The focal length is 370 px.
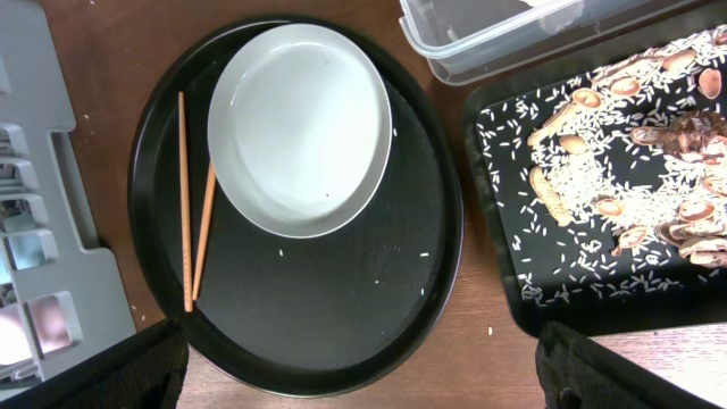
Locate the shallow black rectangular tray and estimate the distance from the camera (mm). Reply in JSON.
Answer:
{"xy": [512, 307], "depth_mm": 278}

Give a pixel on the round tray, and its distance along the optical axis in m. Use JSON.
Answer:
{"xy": [340, 307], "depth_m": 0.353}

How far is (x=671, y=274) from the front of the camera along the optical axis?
25.9cm

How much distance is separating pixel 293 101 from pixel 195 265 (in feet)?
0.71

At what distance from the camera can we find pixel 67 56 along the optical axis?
452 mm

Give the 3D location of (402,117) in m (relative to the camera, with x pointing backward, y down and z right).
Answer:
(-0.312, -0.073, 0.036)

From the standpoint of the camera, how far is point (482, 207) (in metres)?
0.29

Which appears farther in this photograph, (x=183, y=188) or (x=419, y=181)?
(x=183, y=188)

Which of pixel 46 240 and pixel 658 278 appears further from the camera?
pixel 46 240

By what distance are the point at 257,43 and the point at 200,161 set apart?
141mm

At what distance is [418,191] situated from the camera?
1.030 feet

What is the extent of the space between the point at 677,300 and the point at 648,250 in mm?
38

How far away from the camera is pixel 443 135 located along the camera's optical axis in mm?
287

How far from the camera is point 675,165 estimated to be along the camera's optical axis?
0.25m

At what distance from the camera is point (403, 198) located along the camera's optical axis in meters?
0.32

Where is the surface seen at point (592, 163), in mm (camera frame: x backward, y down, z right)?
(-268, -30, 170)

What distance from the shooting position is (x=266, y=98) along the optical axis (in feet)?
1.16

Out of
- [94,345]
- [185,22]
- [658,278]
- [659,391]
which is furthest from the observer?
[94,345]

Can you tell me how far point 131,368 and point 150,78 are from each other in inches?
16.70
